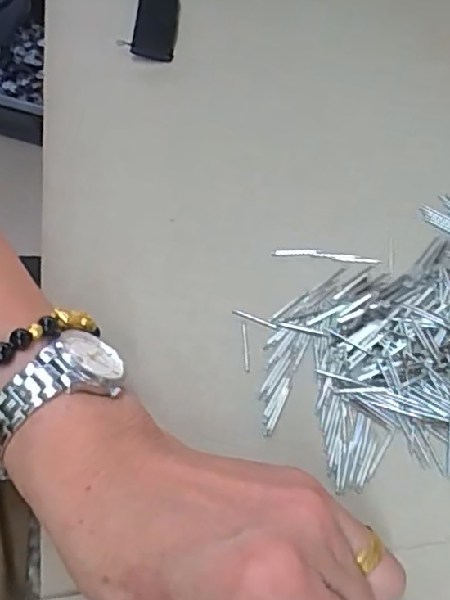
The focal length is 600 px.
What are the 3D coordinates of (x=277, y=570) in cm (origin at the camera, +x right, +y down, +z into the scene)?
(1.5, 7.6, 16.9)

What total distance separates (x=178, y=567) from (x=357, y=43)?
0.350 meters

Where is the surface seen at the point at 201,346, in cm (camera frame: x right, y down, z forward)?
(-1.0, 2.1, 27.6)

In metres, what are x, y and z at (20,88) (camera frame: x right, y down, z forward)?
(-0.402, -0.418, 1.209)

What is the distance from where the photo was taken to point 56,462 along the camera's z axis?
20.8 cm

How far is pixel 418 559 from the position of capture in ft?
0.755

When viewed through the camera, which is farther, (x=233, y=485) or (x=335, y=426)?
(x=335, y=426)

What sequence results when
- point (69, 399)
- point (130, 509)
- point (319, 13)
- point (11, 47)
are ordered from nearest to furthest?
point (130, 509)
point (69, 399)
point (319, 13)
point (11, 47)

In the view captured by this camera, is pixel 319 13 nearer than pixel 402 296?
No

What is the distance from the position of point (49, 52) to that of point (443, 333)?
0.282 metres

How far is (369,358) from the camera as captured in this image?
0.260 metres

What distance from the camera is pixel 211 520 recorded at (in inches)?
7.36

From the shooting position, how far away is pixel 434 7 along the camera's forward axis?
37.2 centimetres

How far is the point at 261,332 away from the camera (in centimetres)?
27.5

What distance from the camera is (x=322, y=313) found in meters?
0.275

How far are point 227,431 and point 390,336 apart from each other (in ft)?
0.274

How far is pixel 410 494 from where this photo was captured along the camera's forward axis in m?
0.241

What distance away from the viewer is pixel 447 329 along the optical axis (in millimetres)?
262

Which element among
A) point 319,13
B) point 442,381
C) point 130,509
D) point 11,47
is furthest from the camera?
point 11,47

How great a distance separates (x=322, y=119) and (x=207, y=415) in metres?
0.275

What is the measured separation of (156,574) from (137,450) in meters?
0.046

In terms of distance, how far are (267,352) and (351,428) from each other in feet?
0.164
